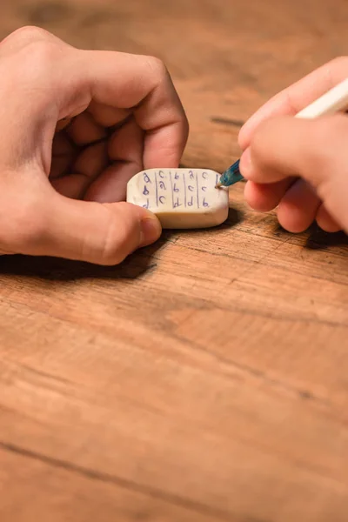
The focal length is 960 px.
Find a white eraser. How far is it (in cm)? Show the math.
Pixel: (181, 197)
Opposite edges: (127, 186), (228, 206)
Apparent span = √((228 - 127)² + (206 - 186)²) = 103 px
Physical span ≈ 3.9 cm
Distance = focal length · physical span / apparent span = 960 · 3.9 / 103 = 36.3 cm
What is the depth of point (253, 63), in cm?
49.2
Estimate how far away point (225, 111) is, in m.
0.449
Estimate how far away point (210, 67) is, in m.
0.490
